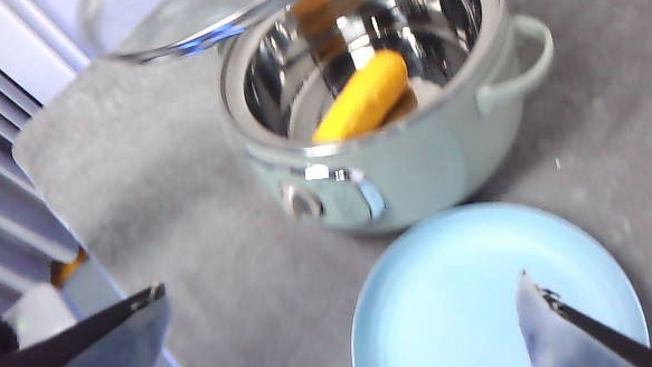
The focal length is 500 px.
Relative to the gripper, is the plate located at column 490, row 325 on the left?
No.
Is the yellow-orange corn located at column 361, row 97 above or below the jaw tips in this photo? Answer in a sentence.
In the photo, the yellow-orange corn located at column 361, row 97 is above the jaw tips.
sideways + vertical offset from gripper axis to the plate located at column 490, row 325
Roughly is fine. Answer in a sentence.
The sideways and vertical offset from the gripper's axis to the plate located at column 490, row 325 is 0.11 m to the right and 0.15 m down.
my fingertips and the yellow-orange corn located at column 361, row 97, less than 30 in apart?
Yes.
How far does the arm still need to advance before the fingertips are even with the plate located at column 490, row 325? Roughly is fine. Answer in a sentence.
Moving straight along its axis, the tool tip reaches the level of the plate located at column 490, row 325 after 0.20 m.
